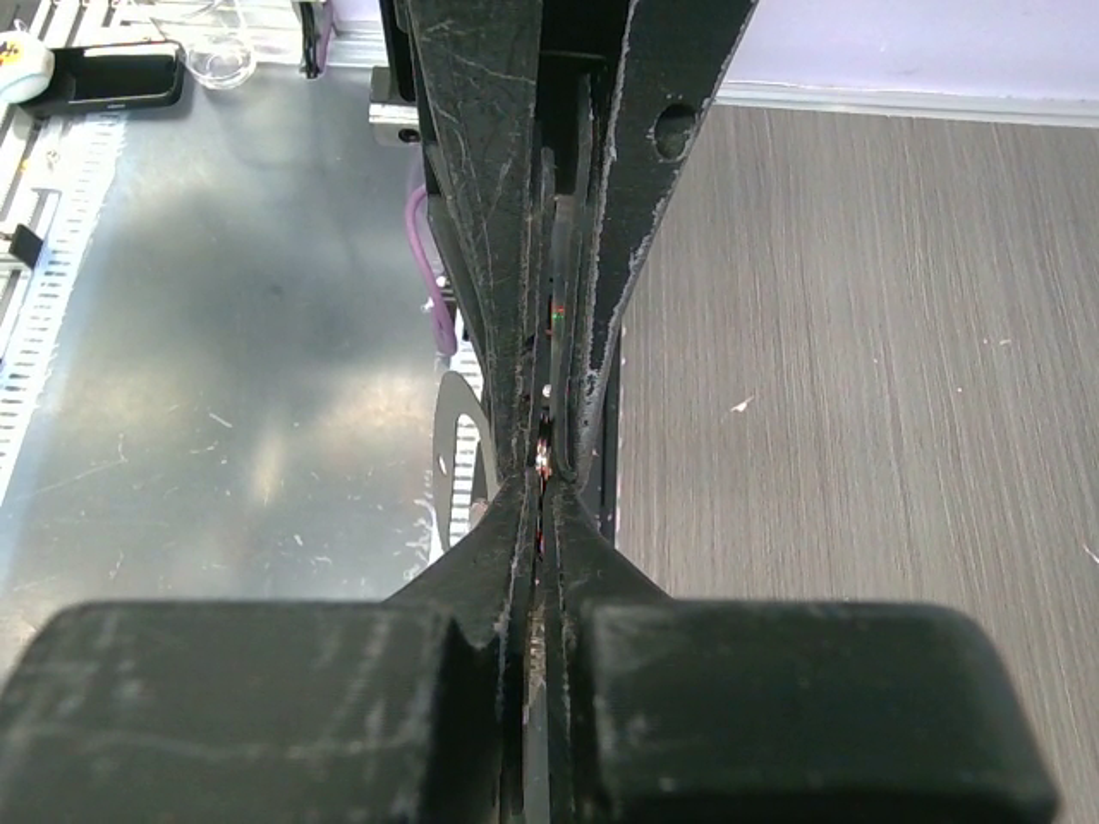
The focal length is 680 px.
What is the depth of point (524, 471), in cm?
14.3
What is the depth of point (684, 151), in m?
0.12
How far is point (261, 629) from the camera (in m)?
0.03
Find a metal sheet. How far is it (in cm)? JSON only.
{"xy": [230, 433], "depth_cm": 53.2}
